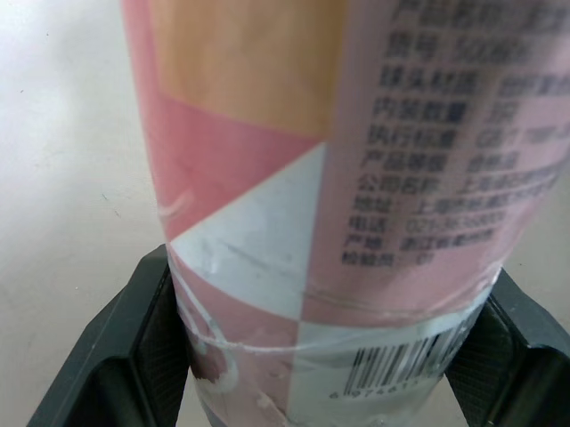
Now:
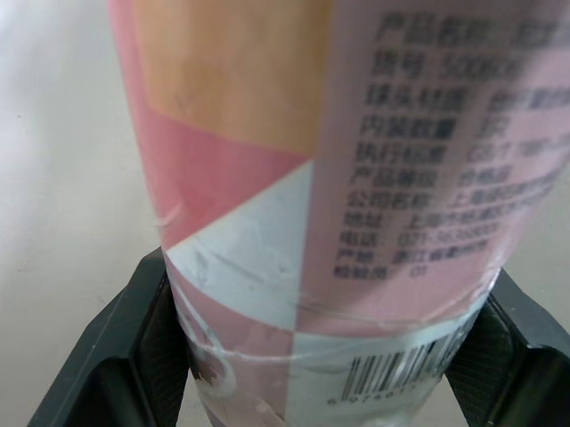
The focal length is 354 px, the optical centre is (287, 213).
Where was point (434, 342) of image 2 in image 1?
on the gripper
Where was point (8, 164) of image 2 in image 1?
[22, 67]
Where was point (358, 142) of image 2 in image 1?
moved
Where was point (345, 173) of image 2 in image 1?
moved
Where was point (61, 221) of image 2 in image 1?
[65, 122]
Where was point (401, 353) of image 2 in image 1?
moved
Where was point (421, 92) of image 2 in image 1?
moved
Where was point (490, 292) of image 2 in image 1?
on the gripper
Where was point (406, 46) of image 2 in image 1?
moved
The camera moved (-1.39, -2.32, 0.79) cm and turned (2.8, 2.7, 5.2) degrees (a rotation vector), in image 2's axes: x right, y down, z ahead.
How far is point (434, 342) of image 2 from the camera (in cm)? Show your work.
In image 1: it moves with the camera, so can't triangulate
Depth ≈ 5.8 cm
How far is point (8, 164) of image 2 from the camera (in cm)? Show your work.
In image 1: (22, 67)
Lens distortion: small
With the camera's turn undone = (22, 67) rotated by (-2.8, -2.7, -5.2) degrees = (-12, 107)
Parallax in y = 107 - 164 = -57 px
Pixels from centre = 107 - 213 = -106 px
Depth = (focal length · move down - pixels from centre · move ahead) / parallax = (354 · (-2.32) - (-106) · 0.79) / (-57) = (-821.28 - (-83.74)) / (-57) = -737.54 / (-57) = 12.9 cm
